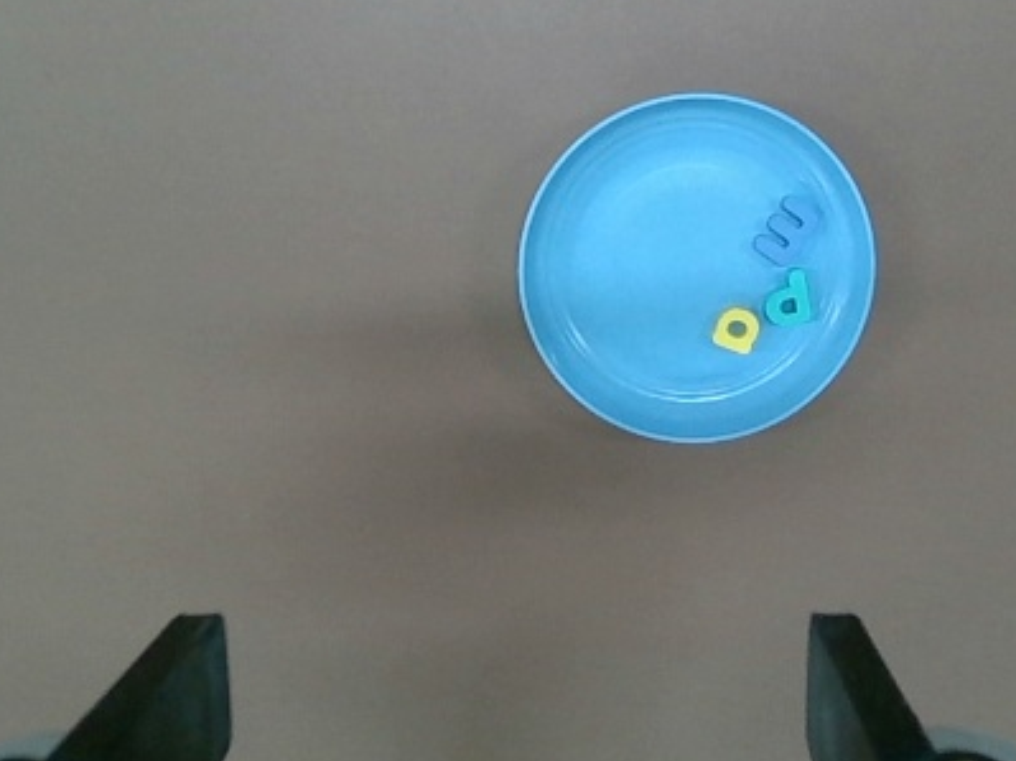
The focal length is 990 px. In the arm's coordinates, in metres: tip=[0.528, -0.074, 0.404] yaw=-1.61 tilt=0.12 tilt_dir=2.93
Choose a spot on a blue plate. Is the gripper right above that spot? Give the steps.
Blue plate: at (640, 265)
Where the gripper would land: (579, 225)
Offset right in the picture: about 0.034 m
Offset up in the picture: about -0.025 m
Picture right, in the arm's axes = (cos(yaw), sin(yaw)) = (cos(-1.61), sin(-1.61)) = (-0.039, -0.999)
Picture up, in the arm's axes = (-sin(yaw), cos(yaw)) = (0.999, -0.039)
Move = offset right * picture right + offset up * picture up = 0.034 * (-0.039, -0.999) + (-0.025) * (0.999, -0.039) = (-0.026, -0.033) m
Goal = tip + move = (0.528, -0.074) + (-0.026, -0.033) = (0.502, -0.107) m
Length of the move = sqrt((-0.026)^2 + (-0.033)^2) = 0.042 m
Lined up (within 0.02 m)? 0.042 >= 0.02, so no
